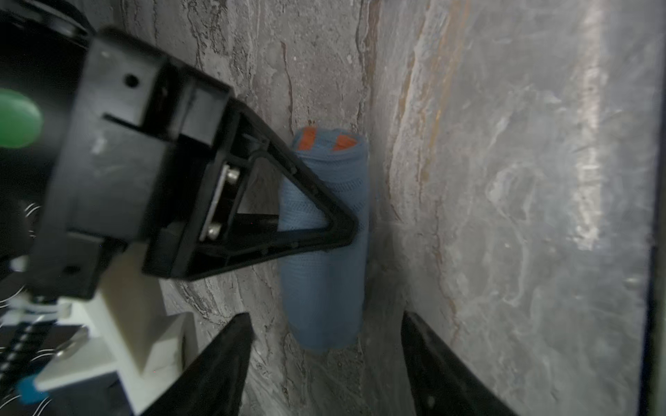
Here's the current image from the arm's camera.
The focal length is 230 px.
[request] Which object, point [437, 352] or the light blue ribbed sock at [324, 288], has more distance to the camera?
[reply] The light blue ribbed sock at [324, 288], I'd say.
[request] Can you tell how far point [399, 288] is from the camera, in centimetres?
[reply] Roughly 14.8 cm from the viewpoint.
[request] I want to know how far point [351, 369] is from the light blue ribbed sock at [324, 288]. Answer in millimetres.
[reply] Roughly 113 mm in a straight line.
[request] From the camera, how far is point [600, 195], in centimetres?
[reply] It's about 9.4 cm away.
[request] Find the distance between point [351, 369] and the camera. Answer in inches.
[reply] Depth: 7.4 in.
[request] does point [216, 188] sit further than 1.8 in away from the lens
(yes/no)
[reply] yes
